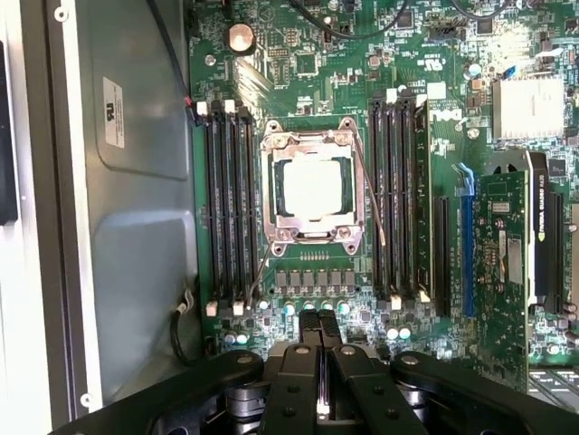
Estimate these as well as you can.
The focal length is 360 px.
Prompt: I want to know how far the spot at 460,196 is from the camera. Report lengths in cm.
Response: 26.6 cm.

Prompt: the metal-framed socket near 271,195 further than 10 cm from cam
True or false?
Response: True.

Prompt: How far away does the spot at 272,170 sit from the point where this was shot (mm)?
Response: 268 mm.

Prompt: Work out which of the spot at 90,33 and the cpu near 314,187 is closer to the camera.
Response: The spot at 90,33.

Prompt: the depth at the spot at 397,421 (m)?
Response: 0.072 m.

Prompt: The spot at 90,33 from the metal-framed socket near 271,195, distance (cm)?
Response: 15.4 cm.

